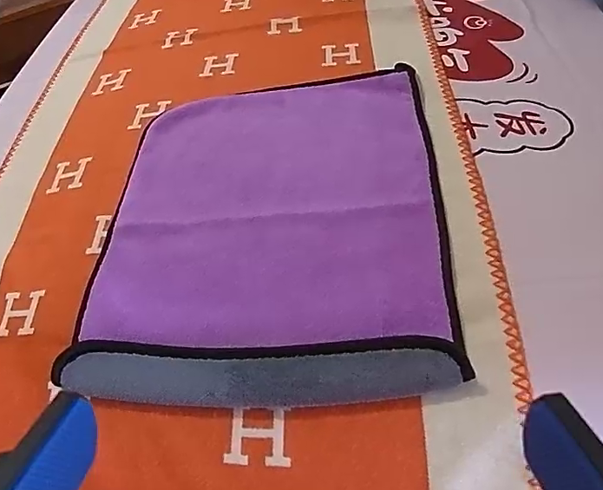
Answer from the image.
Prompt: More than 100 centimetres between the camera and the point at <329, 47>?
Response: no

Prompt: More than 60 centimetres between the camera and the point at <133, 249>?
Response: no

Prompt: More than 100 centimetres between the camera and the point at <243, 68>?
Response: no

